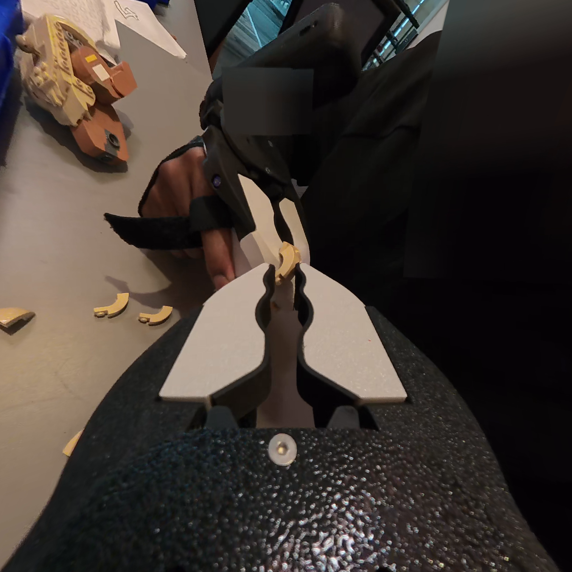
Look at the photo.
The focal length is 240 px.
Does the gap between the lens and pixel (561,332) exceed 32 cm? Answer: no
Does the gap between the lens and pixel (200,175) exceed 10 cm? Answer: yes
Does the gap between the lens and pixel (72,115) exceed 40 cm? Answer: no
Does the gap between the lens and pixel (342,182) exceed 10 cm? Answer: yes
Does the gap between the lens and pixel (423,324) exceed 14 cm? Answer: yes
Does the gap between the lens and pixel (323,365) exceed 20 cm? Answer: no
